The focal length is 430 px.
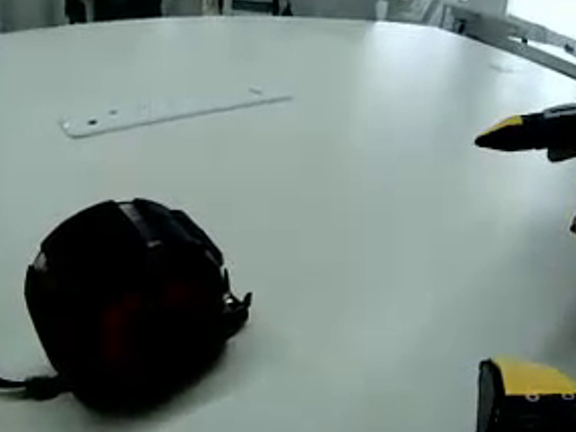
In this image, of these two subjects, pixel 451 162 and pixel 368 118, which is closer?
pixel 451 162

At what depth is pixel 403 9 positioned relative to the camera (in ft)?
15.431

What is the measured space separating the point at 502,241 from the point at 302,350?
0.723 feet

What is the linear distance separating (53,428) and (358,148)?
39.1 centimetres

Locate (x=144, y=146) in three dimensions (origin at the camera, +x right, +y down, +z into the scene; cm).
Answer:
(-13.7, -6.5, 38.9)

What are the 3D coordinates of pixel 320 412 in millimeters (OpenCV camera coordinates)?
(18, 98, 197)

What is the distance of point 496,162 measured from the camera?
1.619 feet

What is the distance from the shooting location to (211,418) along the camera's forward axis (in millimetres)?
185

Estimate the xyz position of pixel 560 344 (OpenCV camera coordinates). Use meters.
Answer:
(0.193, 0.096, 0.249)

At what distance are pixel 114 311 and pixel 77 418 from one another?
0.233 feet

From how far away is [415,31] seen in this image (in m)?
1.414

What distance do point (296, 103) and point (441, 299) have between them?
34.7 cm

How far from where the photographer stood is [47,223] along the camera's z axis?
27.3cm

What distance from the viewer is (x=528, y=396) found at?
0.280 ft

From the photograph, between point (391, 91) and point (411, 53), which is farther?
point (411, 53)

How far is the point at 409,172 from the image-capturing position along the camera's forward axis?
428mm

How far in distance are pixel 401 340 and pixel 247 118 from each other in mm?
322

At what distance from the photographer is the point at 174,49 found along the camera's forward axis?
70.3cm

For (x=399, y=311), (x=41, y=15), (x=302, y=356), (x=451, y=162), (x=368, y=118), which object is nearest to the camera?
(x=302, y=356)

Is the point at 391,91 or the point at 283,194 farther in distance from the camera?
the point at 391,91

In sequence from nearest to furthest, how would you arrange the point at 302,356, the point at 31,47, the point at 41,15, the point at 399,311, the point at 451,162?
the point at 302,356 → the point at 399,311 → the point at 451,162 → the point at 31,47 → the point at 41,15

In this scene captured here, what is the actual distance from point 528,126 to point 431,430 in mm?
230

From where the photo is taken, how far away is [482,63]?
43.15 inches
